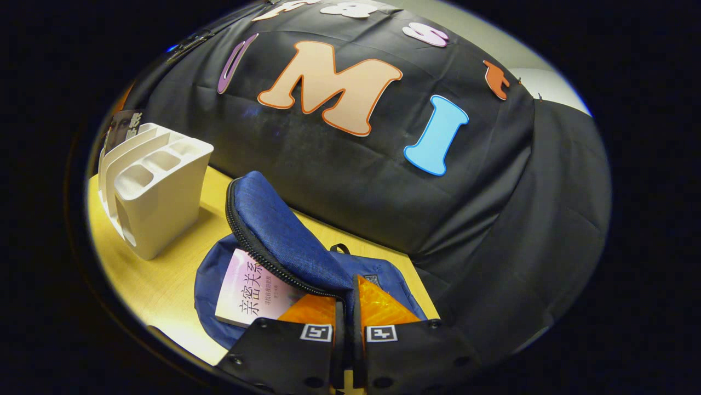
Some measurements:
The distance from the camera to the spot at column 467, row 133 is 50 cm.
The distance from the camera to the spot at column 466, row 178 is 56 cm.
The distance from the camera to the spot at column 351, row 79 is 41 cm.
